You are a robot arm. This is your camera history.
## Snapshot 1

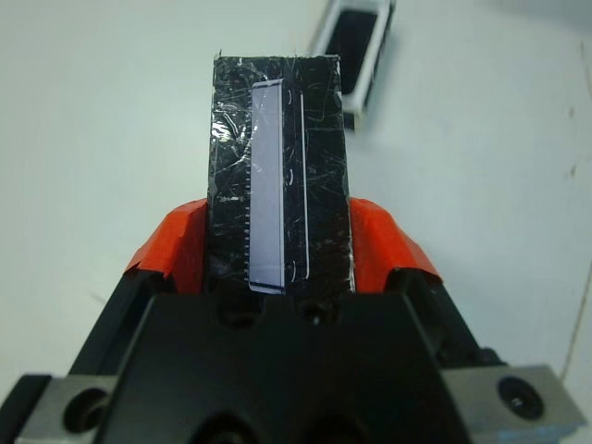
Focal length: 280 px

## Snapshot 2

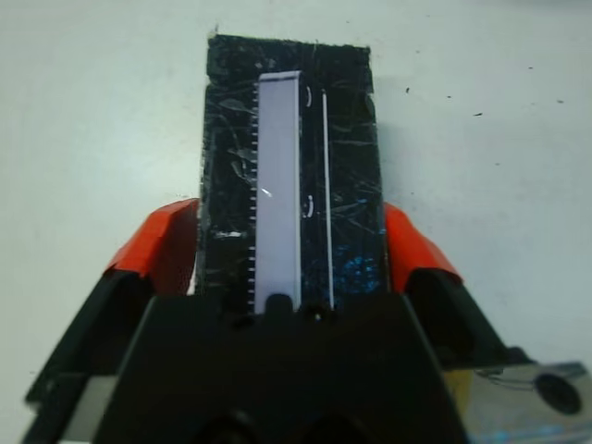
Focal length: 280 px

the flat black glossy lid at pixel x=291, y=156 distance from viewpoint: 9.9 cm.
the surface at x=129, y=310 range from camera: 7.6 cm.
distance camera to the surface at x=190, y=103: 14.8 cm.
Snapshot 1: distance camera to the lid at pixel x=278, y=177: 11.5 cm.
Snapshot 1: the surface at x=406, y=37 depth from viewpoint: 22.8 cm.
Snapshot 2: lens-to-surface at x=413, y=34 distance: 14.5 cm.
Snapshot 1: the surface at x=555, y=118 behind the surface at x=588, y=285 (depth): 3.7 cm.
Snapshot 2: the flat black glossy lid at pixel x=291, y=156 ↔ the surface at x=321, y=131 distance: 1.6 cm.
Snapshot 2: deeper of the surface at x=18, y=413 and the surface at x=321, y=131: The surface at x=18, y=413.
